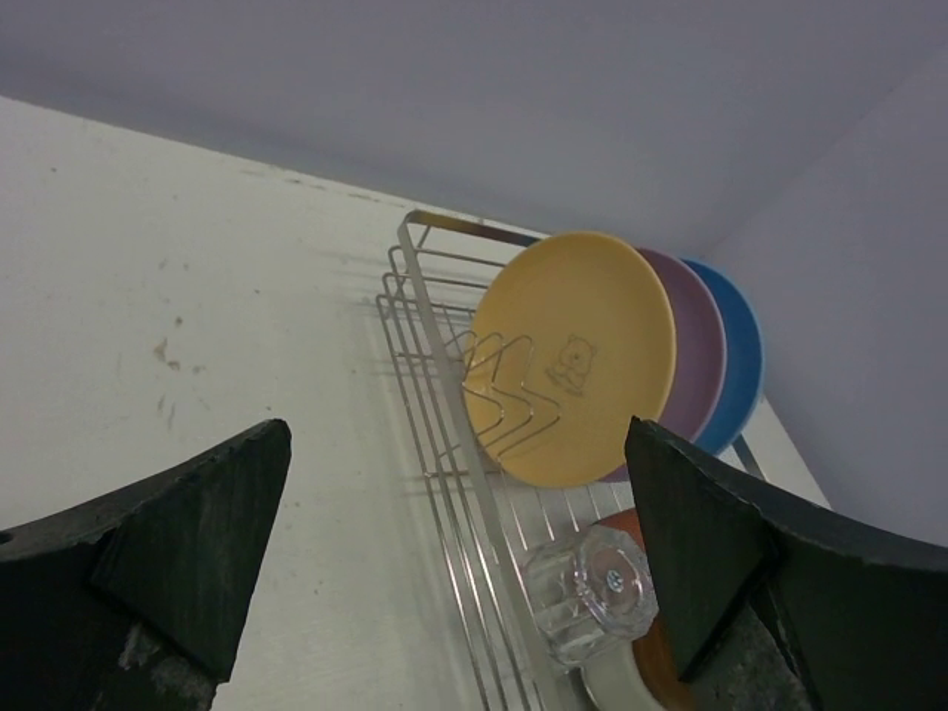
**Which half of the picture would contain the blue plate at (x=742, y=388), right or left, after a flip that keeps the left and right edges where they are?**
right

**With the gripper at the image centre, which of its sides is more likely to bump the purple plate at (x=699, y=329), right or left?**
right

**If the purple plate at (x=699, y=329) were pushed sideways toward the image's nearest edge, would it go left or right?**
right

